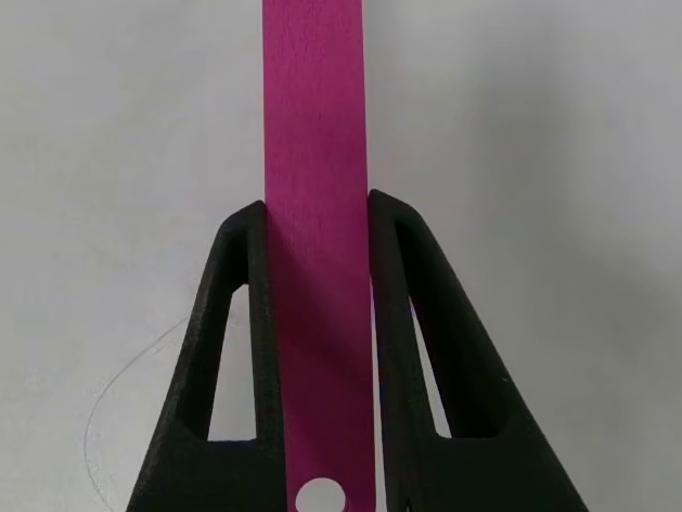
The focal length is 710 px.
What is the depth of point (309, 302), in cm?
12.7
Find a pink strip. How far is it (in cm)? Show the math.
Position in the image: (316, 126)
Endpoints: (265, 206), (367, 203)
Size in pixels = sqrt((367 - 265)^2 + (206 - 203)^2) = 102 px
Real size: about 1.8 cm
Depth = focal length * real size / size in pixels = 710 * 1.8 / 102 = 12.5 cm
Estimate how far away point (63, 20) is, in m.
0.201
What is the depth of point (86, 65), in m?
0.198
